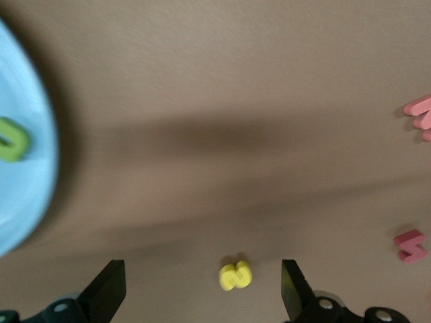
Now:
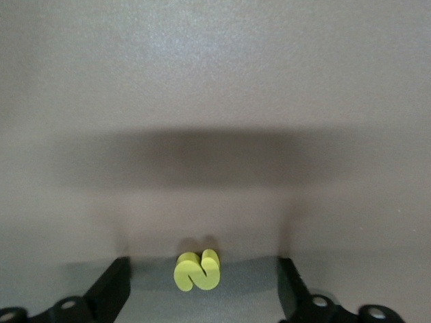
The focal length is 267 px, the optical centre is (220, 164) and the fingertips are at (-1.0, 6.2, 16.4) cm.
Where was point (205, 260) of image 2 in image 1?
[240, 269]
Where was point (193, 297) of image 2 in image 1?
[232, 293]
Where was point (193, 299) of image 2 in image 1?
[232, 295]
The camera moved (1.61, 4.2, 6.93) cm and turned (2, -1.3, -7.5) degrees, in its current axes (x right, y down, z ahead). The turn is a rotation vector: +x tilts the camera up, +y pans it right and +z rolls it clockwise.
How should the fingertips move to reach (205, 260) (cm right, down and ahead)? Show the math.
In image 1: (240, 269)
Lens distortion: small
Corrected for the turn = (240, 269) rotated by (-2, 1.3, 7.5) degrees = (232, 282)
Parallax in x = 232 - 205 = 27 px
Pixels from centre = 232 - 220 = 12 px
Depth = (focal length × move right - pixels from centre × move ahead) / parallax = (267 × 1.61 - 12 × 6.93) / 27 = (429.87 - 83.16) / 27 = 346.71 / 27 = 12.8 cm
Right of the camera = (x - centre x) × depth / focal length = (205 - 220) × 12.8 / 267 = -0.7 cm
Down from the camera = (y - centre y) × depth / focal length = (260 - 164) × 12.8 / 267 = 4.6 cm
Offset = (right, down, depth) - fingertips = (-0.7, 4.6, 12.8) - (-1.0, 6.2, 16.4) = (0.3, -1.6, -3.6) cm
Between the fingers? no
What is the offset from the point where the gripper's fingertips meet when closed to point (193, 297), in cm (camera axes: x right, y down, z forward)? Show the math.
In image 1: (232, 293)
Lens distortion: small
Corrected for the turn = (232, 293) rotated by (-2, 1.3, 7.5) degrees = (220, 306)
Parallax in x = 220 - 193 = 27 px
Pixels from centre = 220 - 220 = 0 px
Depth = (focal length × move right - pixels from centre × move ahead) / parallax = (267 × 1.61 - 0 × 6.93) / 27 = (429.87 - 0) / 27 = 429.87 / 27 = 15.9 cm
Right of the camera = (x - centre x) × depth / focal length = (193 - 220) × 15.9 / 267 = -1.6 cm
Down from the camera = (y - centre y) × depth / focal length = (297 - 164) × 15.9 / 267 = 7.9 cm
Offset = (right, down, depth) - fingertips = (-1.6, 7.9, 15.9) - (-1.0, 6.2, 16.4) = (-0.6, 1.7, -0.5) cm
Between the fingers? maybe
